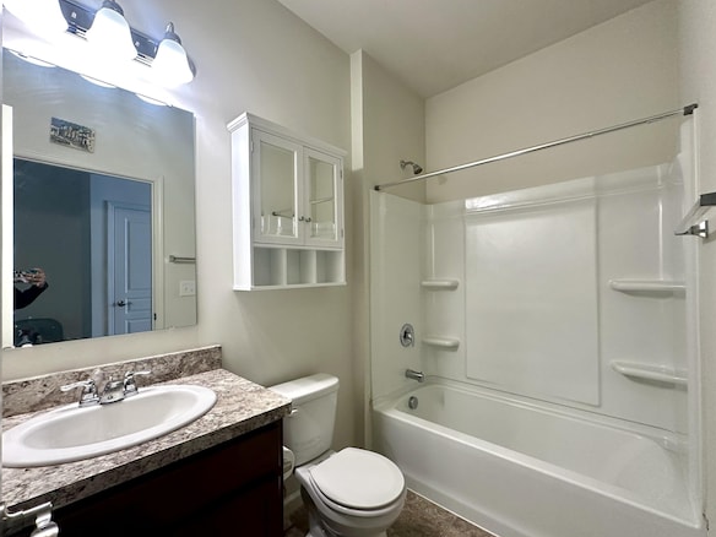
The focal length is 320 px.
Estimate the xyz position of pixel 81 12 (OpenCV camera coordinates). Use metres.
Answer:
(-0.93, -0.86, 1.10)

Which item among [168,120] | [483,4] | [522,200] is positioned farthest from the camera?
[522,200]

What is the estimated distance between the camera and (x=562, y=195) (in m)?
1.88

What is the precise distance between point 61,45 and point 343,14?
132 cm

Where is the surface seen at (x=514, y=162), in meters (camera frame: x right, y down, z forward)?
(1.07, -0.72, 2.18)

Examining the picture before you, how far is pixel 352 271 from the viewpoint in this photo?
2.04 meters

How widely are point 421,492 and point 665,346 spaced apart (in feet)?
4.83

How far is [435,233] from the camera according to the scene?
7.99 feet

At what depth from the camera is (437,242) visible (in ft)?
7.97

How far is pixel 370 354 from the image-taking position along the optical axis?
79.3 inches

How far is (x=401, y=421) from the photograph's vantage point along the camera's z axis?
183 cm

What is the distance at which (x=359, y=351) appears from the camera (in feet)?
6.59

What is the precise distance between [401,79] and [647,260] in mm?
1913

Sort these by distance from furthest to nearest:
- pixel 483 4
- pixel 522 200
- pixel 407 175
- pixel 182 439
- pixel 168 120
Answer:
pixel 407 175 > pixel 522 200 > pixel 483 4 > pixel 168 120 > pixel 182 439

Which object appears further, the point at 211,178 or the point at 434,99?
the point at 434,99

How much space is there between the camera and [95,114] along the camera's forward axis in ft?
3.72

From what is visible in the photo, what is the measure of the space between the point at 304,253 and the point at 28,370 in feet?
3.71

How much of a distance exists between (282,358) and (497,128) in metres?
2.08

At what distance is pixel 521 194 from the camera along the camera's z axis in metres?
2.03

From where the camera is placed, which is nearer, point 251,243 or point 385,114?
point 251,243

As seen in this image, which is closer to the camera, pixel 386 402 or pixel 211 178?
pixel 211 178

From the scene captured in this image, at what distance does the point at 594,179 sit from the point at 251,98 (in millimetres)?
1881

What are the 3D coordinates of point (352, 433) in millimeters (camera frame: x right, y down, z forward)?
(-33, 1043, 1997)
